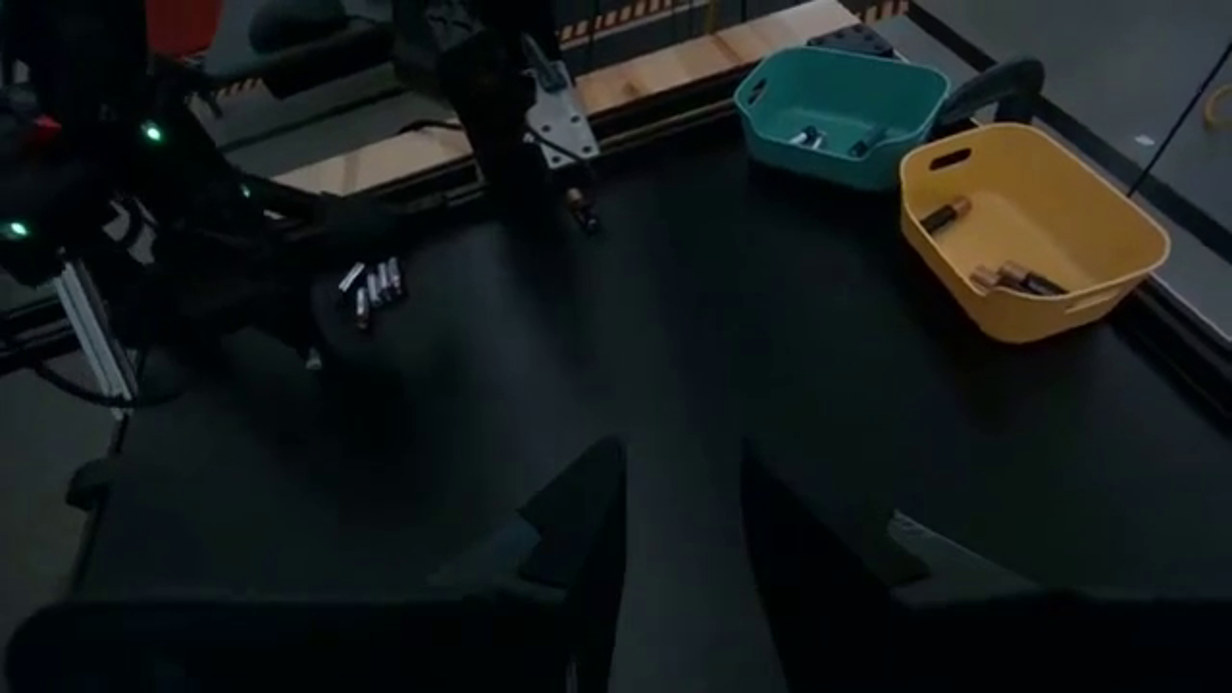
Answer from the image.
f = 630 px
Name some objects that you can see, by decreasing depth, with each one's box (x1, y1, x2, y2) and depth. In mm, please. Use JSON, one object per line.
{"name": "teal plastic basket", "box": [735, 48, 951, 191], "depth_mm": 554}
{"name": "battery", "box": [920, 196, 972, 235], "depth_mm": 467}
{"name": "yellow plastic basket", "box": [901, 123, 1170, 343], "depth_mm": 443}

